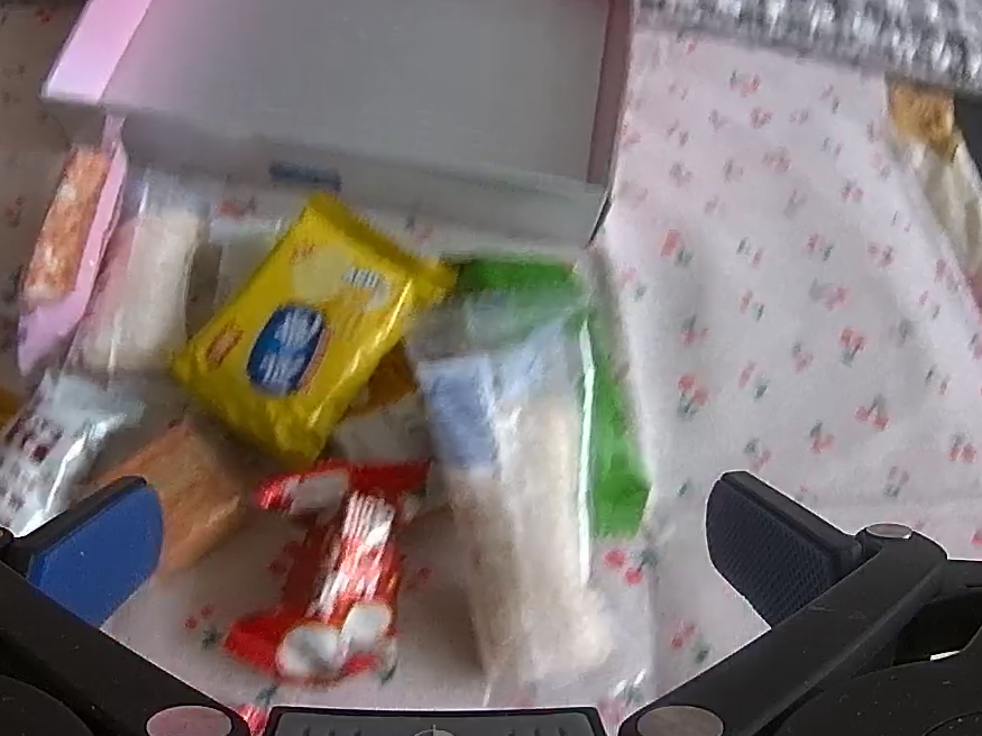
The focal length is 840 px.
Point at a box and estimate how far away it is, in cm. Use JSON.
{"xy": [376, 28], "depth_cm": 41.3}
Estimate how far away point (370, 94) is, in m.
0.391
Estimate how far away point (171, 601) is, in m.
0.242
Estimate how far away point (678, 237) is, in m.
0.370
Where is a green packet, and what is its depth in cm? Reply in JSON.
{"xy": [618, 478], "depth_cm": 25.2}
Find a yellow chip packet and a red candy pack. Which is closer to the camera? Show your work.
Yellow chip packet: at (282, 362), depth ≈ 27.2 cm
Red candy pack: at (332, 625), depth ≈ 22.5 cm
Comparison: 22.5 < 27.2
Closer to the camera: red candy pack
